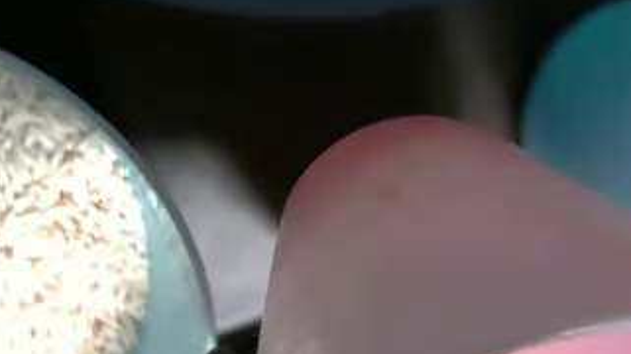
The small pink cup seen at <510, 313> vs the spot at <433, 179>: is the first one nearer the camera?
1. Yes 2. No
1
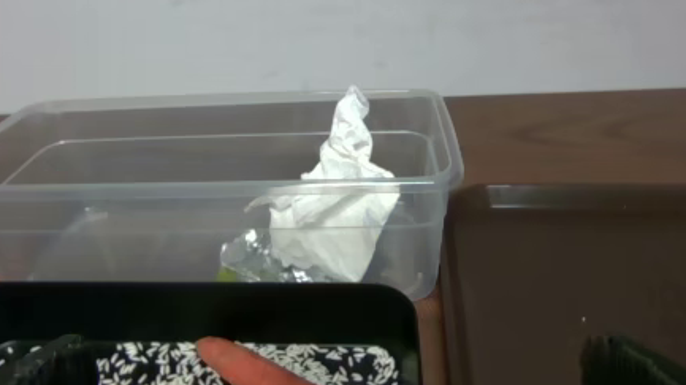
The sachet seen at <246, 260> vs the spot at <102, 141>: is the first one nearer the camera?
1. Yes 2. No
1
